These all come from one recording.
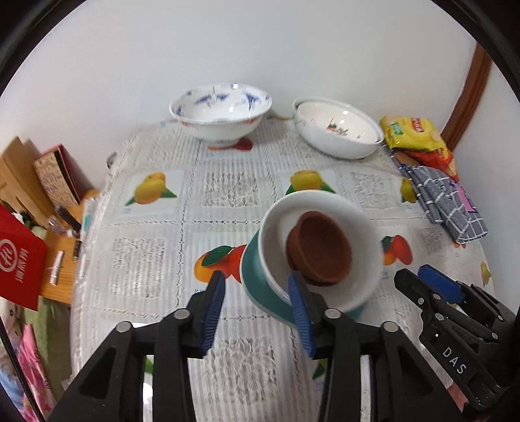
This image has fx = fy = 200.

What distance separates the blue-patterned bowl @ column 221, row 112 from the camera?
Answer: 0.368m
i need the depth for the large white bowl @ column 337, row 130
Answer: 0.397m
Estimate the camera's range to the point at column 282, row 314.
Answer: 0.169m
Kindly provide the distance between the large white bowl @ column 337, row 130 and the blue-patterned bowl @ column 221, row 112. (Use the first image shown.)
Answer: 0.264m
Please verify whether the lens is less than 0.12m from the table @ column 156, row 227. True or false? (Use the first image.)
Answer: false
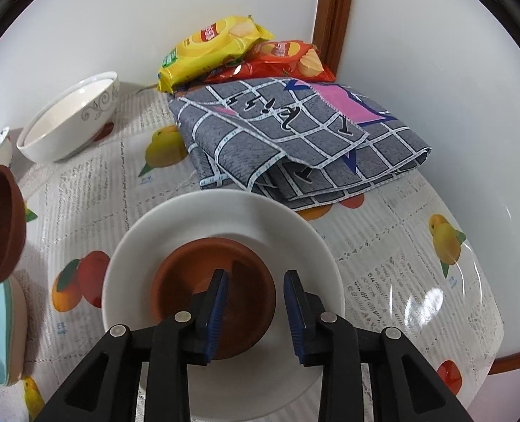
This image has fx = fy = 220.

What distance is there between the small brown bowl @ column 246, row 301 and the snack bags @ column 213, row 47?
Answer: 0.320m
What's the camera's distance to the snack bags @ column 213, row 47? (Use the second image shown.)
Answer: 0.244m
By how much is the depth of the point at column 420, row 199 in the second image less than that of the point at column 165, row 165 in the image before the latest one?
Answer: 0.096m
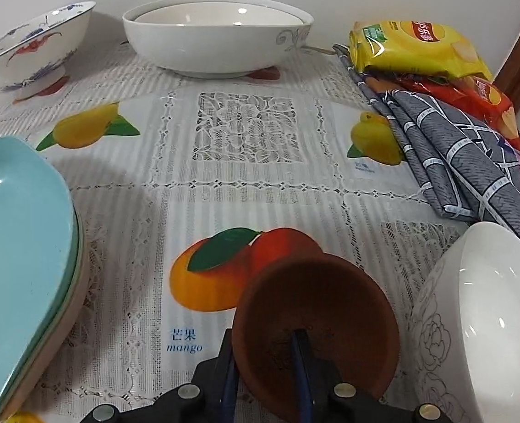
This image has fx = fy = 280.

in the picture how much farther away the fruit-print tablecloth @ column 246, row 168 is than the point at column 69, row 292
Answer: 0.097m
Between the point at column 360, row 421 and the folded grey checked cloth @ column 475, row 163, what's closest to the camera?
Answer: the point at column 360, row 421
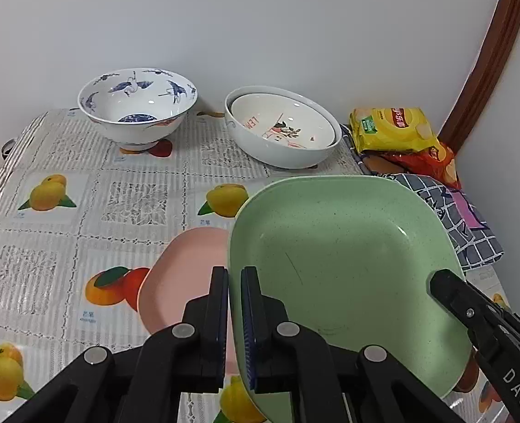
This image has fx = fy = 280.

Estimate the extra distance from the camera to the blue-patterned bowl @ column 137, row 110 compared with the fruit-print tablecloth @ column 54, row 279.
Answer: 0.190m
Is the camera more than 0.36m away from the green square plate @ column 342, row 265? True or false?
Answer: false
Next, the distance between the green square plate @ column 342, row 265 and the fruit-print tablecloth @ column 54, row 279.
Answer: 0.279m
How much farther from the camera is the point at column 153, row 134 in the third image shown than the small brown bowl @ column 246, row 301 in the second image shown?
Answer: 0.078m
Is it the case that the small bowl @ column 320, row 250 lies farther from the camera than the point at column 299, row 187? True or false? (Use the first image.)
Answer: false
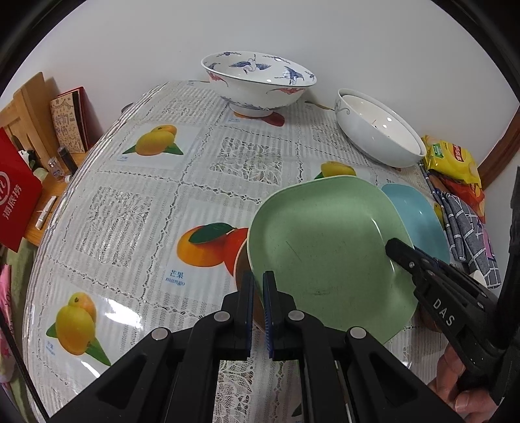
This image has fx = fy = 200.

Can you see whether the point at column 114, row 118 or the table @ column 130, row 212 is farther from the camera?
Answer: the point at column 114, row 118
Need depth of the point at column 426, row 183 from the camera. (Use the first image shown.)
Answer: 0.293m
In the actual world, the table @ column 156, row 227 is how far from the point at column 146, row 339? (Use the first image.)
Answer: 0.208m
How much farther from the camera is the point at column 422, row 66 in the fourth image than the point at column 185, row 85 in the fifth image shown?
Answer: 0.193m
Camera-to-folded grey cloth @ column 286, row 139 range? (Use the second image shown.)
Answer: 0.198m
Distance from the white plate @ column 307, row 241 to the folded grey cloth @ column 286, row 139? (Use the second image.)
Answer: 0.118m
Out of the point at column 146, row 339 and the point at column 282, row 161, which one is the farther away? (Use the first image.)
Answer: the point at column 282, row 161
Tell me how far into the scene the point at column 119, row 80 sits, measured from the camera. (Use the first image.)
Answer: 0.277m
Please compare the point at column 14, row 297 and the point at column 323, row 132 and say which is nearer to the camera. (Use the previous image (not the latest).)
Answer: the point at column 14, row 297
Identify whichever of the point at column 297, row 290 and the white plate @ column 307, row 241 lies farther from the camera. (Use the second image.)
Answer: the white plate @ column 307, row 241
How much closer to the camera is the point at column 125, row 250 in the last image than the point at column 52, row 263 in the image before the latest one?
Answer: 0.090m
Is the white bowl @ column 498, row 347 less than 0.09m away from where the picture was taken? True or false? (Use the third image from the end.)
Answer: false
